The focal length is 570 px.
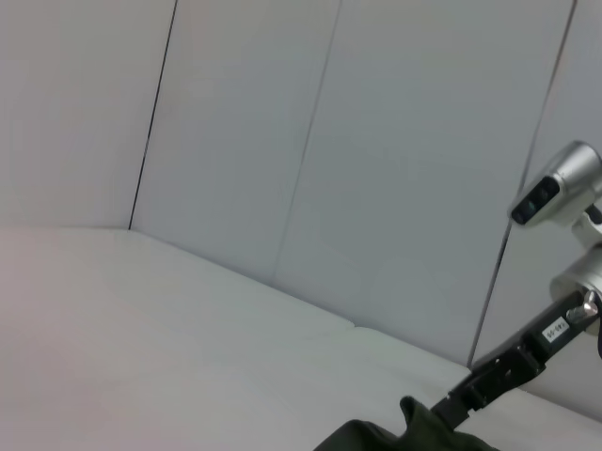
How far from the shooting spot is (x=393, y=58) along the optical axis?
3.028 ft

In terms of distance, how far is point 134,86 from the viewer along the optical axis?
1.122m

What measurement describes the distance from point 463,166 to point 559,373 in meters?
0.318

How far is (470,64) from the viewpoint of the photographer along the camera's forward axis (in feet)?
2.807

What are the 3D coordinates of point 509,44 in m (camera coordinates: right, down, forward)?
(0.307, -0.265, 0.826)

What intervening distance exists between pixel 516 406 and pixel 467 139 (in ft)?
1.247

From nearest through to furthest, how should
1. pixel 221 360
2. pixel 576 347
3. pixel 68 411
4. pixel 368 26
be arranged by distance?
pixel 68 411, pixel 221 360, pixel 576 347, pixel 368 26

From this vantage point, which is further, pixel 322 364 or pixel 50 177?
pixel 50 177

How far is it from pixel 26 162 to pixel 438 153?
2.259ft

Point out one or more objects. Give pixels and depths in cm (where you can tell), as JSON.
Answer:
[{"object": "shirt", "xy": [394, 440]}, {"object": "pale panelled wall", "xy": [283, 141], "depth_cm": 103.2}]

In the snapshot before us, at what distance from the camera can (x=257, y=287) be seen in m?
1.014

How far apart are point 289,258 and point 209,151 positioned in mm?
275

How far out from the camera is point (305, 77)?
3.314ft

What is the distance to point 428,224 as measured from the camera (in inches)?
34.91

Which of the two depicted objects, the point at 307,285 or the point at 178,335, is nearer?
the point at 178,335

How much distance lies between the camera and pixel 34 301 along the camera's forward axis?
681 mm

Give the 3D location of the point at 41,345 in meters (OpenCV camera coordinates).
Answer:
(-0.247, 0.114, 0.565)

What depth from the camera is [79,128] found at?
1.052m
